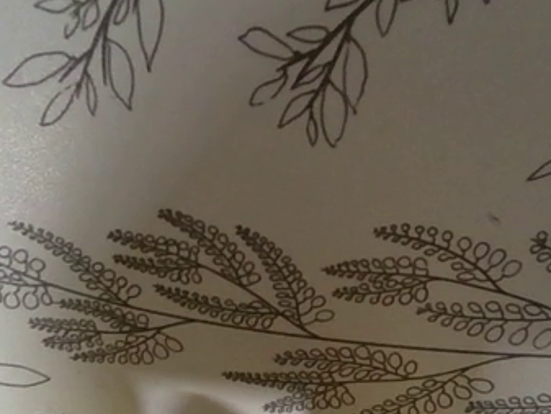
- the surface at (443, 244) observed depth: 7.8 cm
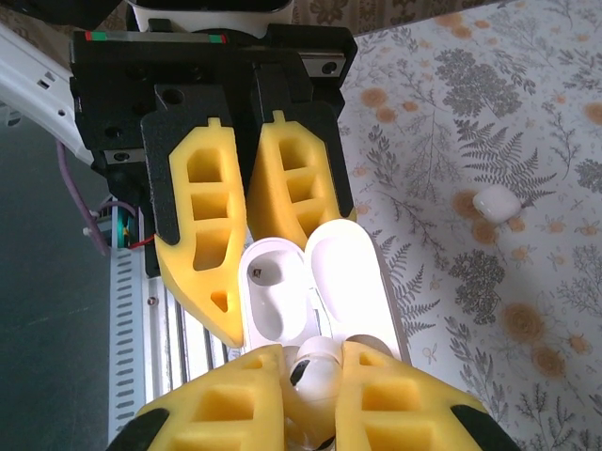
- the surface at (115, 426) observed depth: 37.3 cm
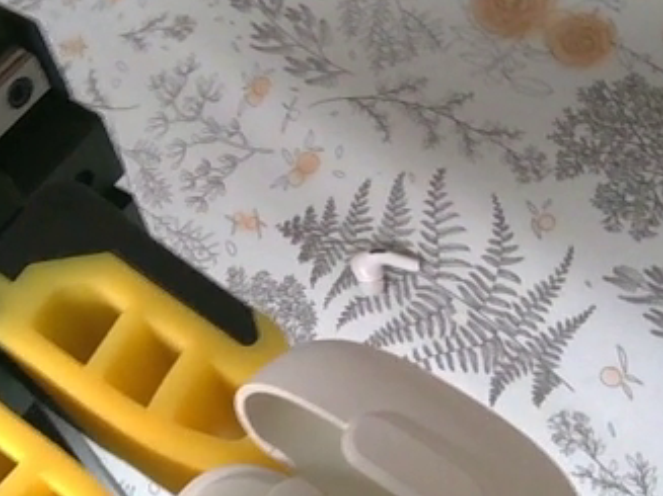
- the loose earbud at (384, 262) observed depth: 37.7 cm
